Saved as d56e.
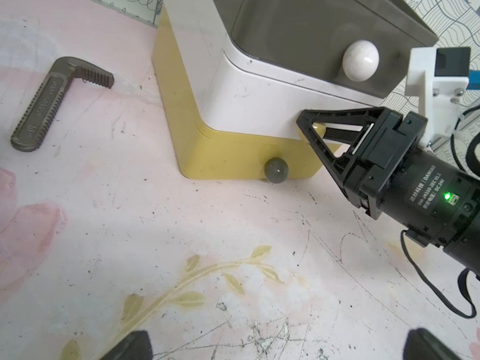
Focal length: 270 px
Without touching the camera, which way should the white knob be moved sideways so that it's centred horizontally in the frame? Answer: Left.
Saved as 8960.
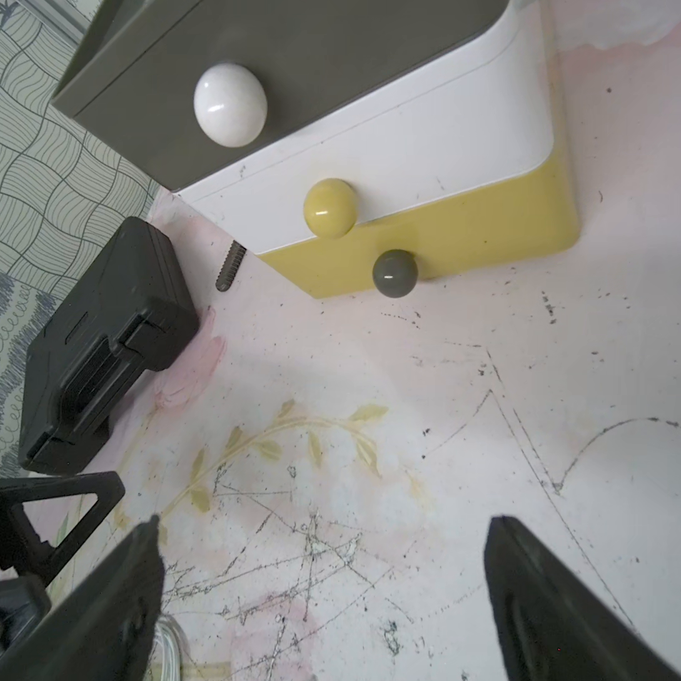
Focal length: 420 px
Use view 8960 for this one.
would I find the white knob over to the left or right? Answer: Left.
